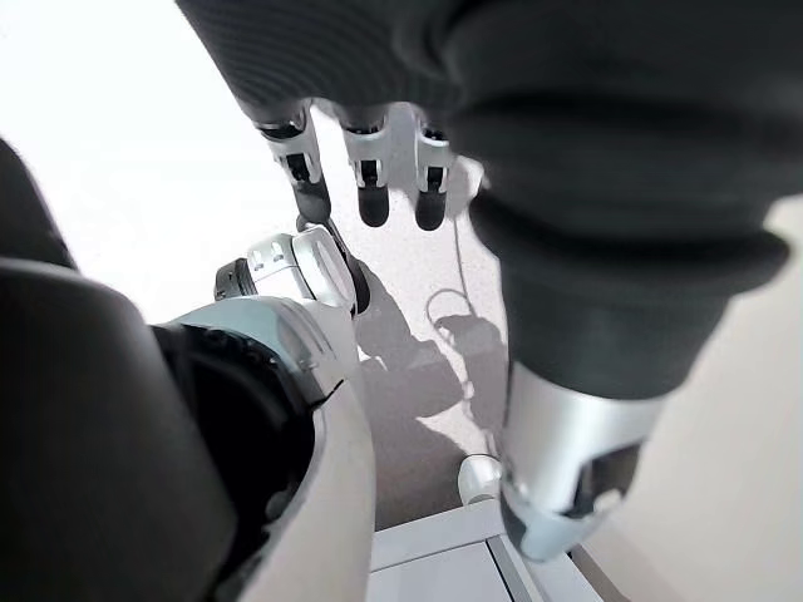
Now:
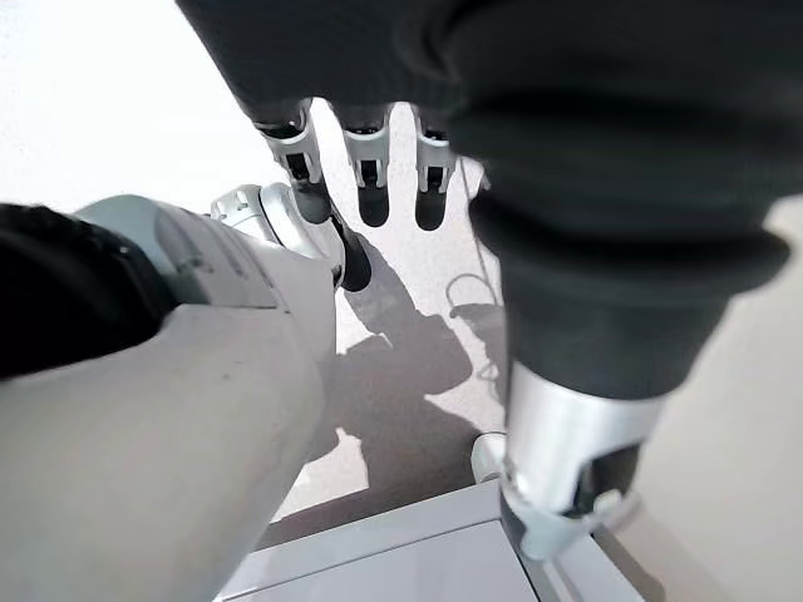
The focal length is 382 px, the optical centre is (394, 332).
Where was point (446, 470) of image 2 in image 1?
[434, 491]
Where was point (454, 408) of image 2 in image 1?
[442, 429]
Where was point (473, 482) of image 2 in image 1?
[460, 503]
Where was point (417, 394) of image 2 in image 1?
[408, 414]
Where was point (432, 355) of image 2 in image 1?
[423, 377]
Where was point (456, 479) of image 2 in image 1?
[444, 500]
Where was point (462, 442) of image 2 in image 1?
[449, 463]
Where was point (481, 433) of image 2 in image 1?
[467, 455]
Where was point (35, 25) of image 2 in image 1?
[53, 50]
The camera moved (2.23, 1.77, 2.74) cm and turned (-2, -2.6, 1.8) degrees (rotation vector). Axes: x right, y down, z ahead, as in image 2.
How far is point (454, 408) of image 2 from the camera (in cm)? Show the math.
Same point in image 1: (442, 429)
Lens distortion: small
Corrected for the turn = (442, 429) rotated by (2, 2.6, -1.8) degrees = (462, 414)
Parallax in x = 462 - 454 = 8 px, too small to triangulate
Estimated depth ~ 76.5 cm
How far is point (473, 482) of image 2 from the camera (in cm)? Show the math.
Same point in image 1: (460, 503)
Lens distortion: small
Corrected for the turn = (460, 503) rotated by (2, 2.6, -1.8) degrees = (482, 486)
Parallax in x = 482 - 473 = 9 px, too small to triangulate
Estimated depth ~ 79.1 cm
